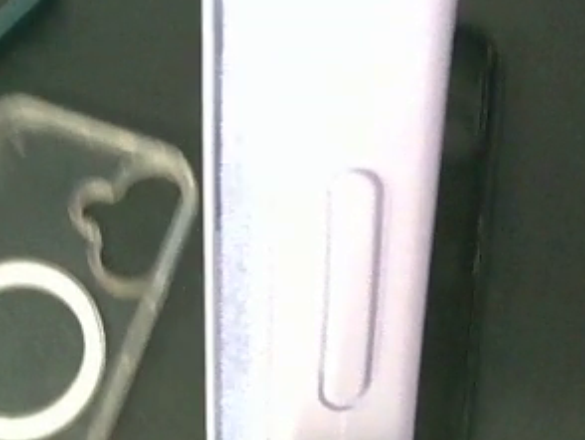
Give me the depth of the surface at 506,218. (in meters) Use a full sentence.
From the viewpoint of this photo, the surface at 506,218 is 0.251 meters away.
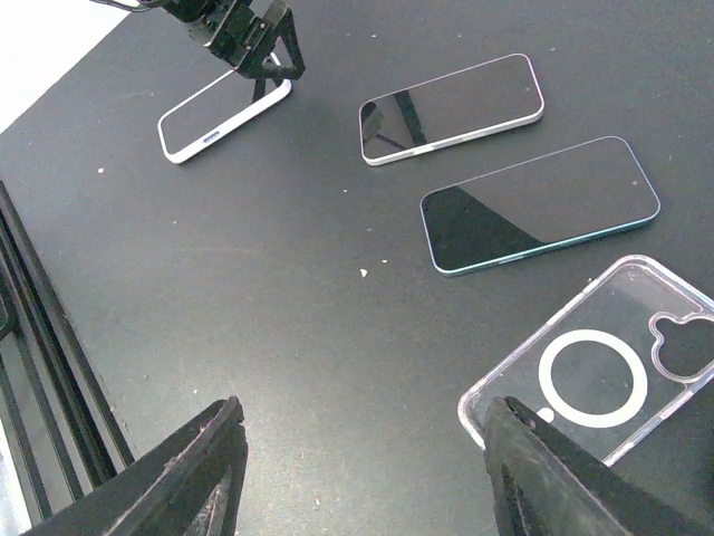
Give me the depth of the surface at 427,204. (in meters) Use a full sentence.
From the viewpoint of this photo, the surface at 427,204 is 0.333 meters away.
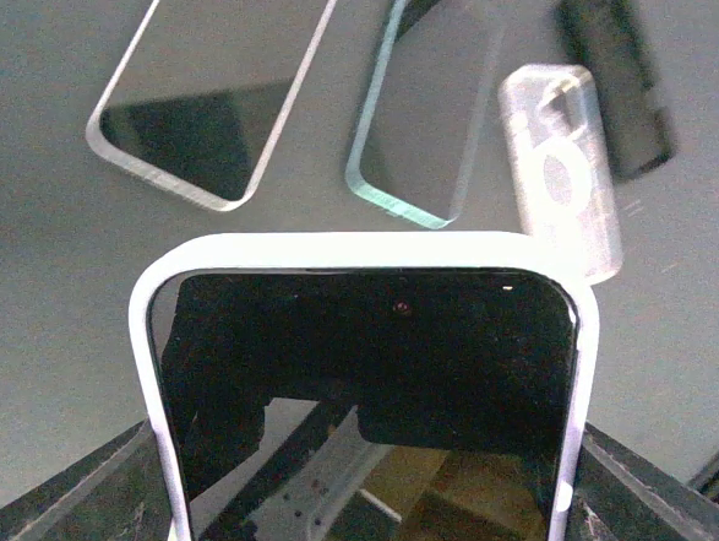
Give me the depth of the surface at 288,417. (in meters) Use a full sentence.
From the viewpoint of this photo, the surface at 288,417 is 0.088 meters away.
